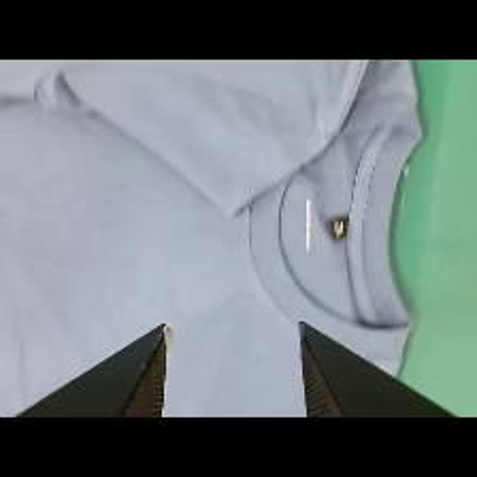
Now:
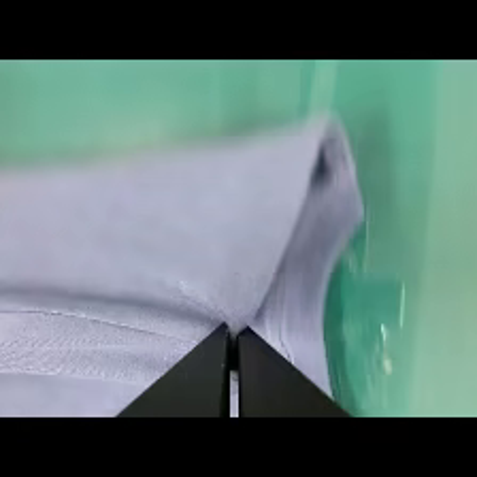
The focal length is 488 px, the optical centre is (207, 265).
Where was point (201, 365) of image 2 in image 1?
on the gripper
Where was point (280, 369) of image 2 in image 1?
on the gripper
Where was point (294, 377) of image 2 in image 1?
on the gripper
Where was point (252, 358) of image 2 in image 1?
on the gripper
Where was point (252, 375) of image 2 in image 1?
on the gripper
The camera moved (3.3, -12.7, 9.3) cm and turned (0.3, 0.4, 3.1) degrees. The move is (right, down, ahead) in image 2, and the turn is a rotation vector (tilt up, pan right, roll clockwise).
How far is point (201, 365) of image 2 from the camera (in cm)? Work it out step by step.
Match in image 1: it moves with the camera, so can't triangulate
Depth ≈ 13.1 cm
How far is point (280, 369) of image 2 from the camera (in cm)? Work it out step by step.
Match in image 1: it moves with the camera, so can't triangulate
Depth ≈ 13.0 cm
